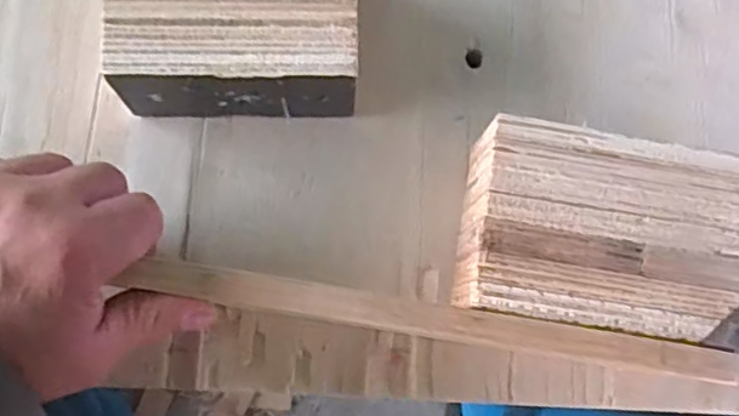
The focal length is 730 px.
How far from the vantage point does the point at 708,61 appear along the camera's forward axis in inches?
16.43

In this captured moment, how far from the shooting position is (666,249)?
12.96 inches

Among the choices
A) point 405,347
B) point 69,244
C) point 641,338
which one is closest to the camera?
point 69,244

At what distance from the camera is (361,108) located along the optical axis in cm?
39.6

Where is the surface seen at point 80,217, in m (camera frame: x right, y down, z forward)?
(-0.117, 0.004, 0.292)

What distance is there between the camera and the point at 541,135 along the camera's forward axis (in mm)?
336

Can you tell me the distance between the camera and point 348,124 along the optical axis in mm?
397

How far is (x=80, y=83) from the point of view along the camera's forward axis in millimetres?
405

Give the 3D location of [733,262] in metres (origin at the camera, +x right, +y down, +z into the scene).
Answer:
(0.165, 0.025, 0.331)

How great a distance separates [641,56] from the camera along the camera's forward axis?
41.6cm

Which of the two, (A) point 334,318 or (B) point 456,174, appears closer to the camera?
(A) point 334,318

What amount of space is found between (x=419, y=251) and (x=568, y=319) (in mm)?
94

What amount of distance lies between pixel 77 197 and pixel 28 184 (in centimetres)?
1.9

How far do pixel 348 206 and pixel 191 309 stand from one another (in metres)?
0.101

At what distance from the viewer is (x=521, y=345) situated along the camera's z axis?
0.316 meters

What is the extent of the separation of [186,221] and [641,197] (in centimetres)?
22.7

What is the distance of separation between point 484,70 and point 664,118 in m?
0.103

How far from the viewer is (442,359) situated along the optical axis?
0.373 metres

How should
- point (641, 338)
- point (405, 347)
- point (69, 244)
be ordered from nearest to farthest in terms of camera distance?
point (69, 244) < point (641, 338) < point (405, 347)

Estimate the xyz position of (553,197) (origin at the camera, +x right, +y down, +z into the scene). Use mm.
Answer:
(84, -5, 331)

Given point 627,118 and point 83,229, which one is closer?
point 83,229

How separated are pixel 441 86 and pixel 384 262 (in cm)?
10.4
